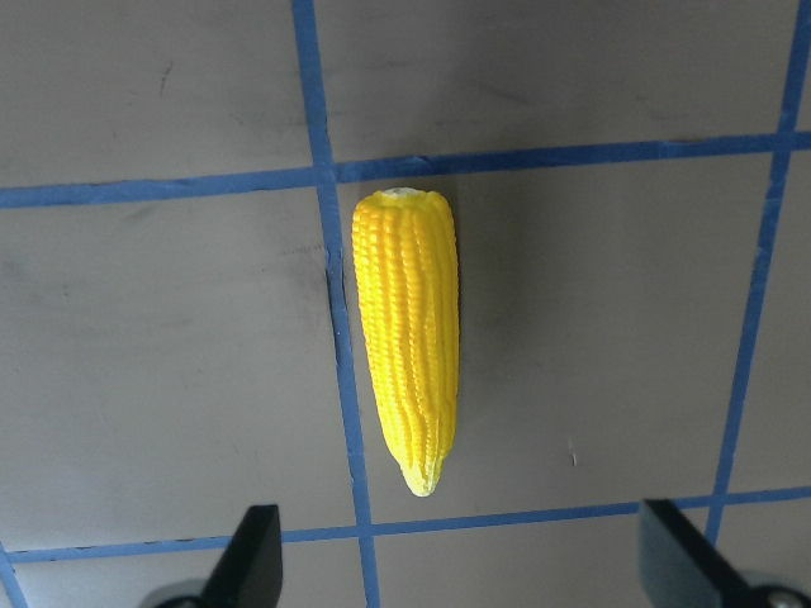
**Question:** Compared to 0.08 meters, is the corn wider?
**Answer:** No.

